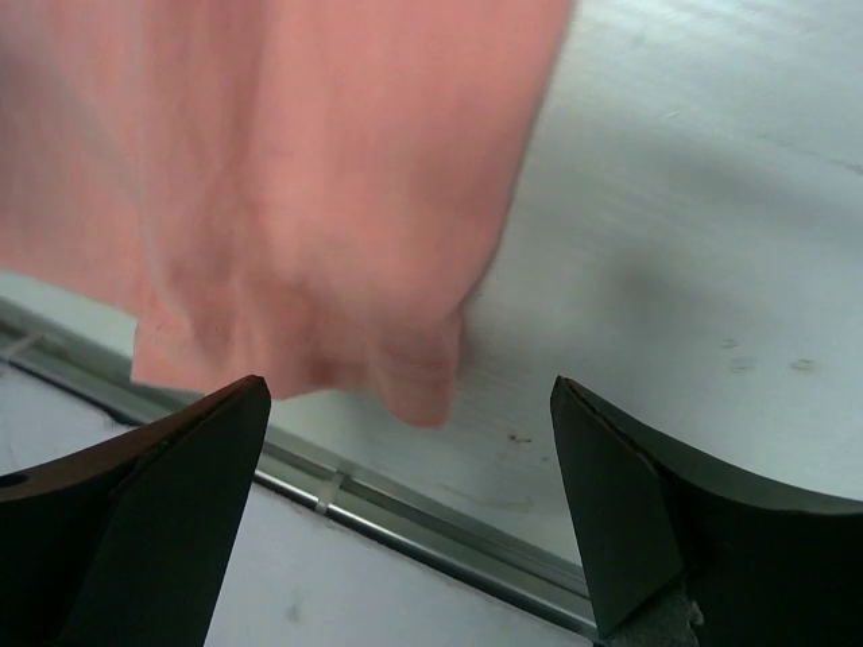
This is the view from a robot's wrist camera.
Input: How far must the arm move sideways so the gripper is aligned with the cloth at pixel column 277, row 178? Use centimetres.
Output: left by 4.1 cm
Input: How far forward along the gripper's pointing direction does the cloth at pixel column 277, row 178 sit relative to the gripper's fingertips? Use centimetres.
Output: 5.4 cm
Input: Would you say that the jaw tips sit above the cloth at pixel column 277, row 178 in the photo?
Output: no
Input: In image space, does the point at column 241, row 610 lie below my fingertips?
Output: yes
